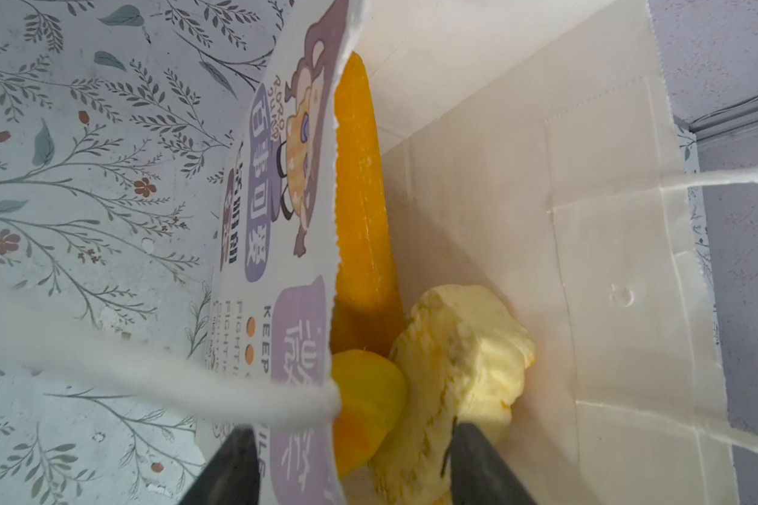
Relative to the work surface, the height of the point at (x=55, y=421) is 0 millimetres.
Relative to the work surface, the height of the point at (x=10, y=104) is 0 millimetres.
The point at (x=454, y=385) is 203 millimetres above the work surface.
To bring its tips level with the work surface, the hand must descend 251 millimetres.
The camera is 344 millimetres above the work surface.
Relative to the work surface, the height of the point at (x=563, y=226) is 235 millimetres.
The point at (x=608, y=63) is 262 millimetres above the work surface.
